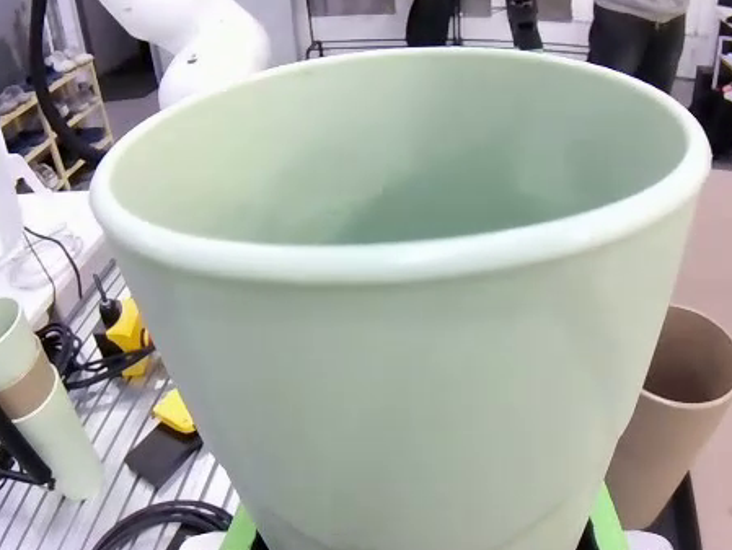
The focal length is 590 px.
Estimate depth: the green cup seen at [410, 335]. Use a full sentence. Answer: Measured from the camera, the green cup seen at [410, 335] is 0.054 meters away.
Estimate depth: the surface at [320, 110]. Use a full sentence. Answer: Measured from the camera, the surface at [320, 110] is 0.109 meters away.
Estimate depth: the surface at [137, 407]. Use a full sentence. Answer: Measured from the camera, the surface at [137, 407] is 0.725 meters away.
